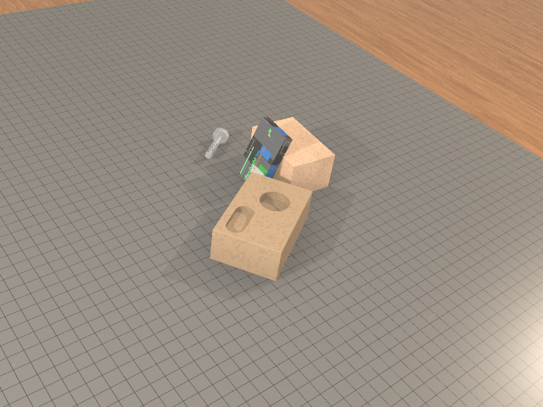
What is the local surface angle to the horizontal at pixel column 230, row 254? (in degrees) 90
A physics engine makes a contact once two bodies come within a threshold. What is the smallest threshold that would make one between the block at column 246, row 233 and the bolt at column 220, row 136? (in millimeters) 77
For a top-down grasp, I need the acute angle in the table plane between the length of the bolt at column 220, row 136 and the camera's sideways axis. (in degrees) 75
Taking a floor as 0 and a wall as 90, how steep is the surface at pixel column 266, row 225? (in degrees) 0
